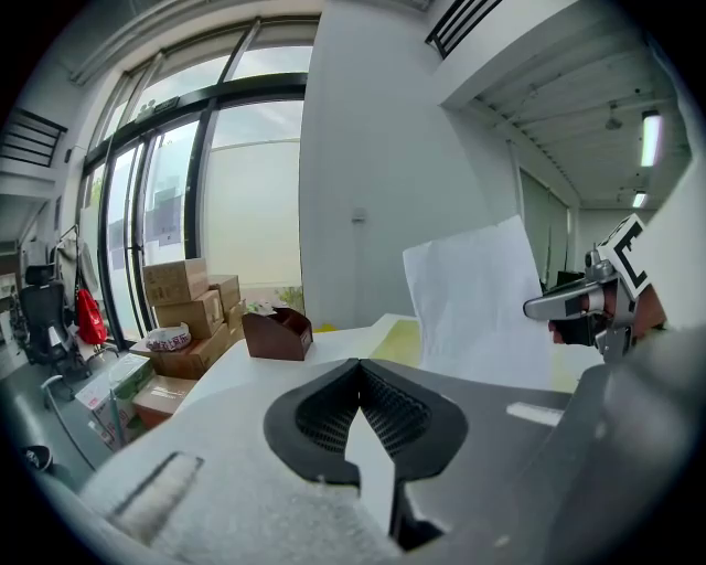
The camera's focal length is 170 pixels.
The point at <365, 272> is at a depth of 1087 mm.
The point at <241, 217> is at a depth of 1131 mm.
The scene depth at the point at <463, 223> is 1219 mm.
